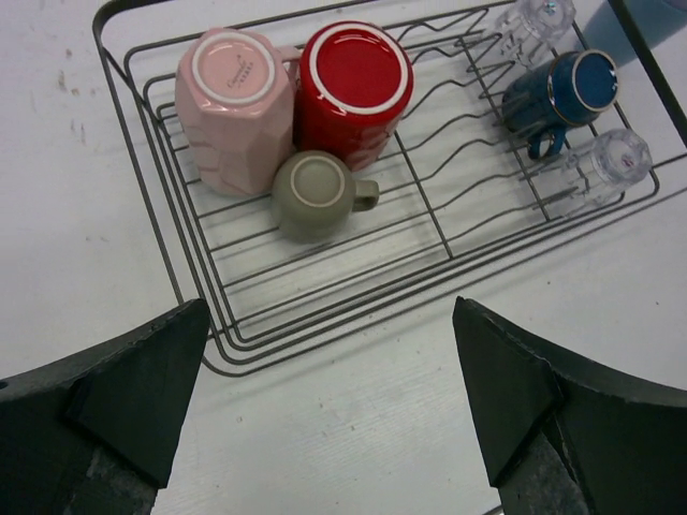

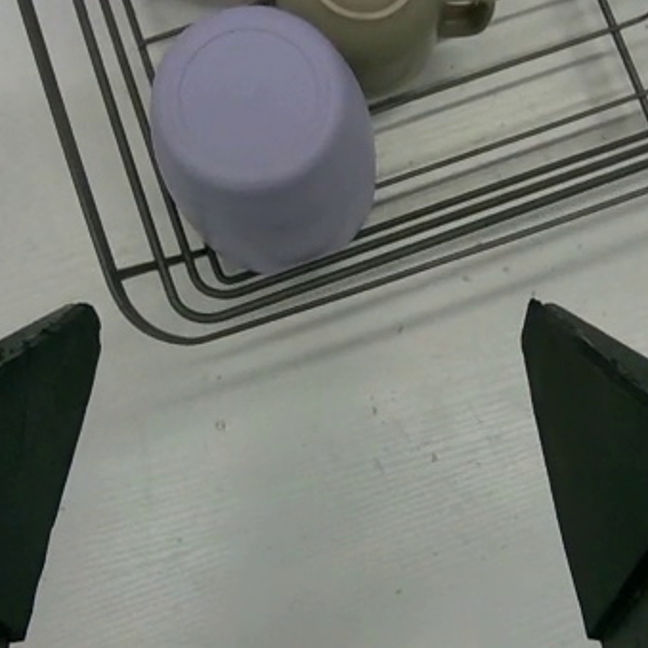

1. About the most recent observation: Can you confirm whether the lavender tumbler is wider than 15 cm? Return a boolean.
False
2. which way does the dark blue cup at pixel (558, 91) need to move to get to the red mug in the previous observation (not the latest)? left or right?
left
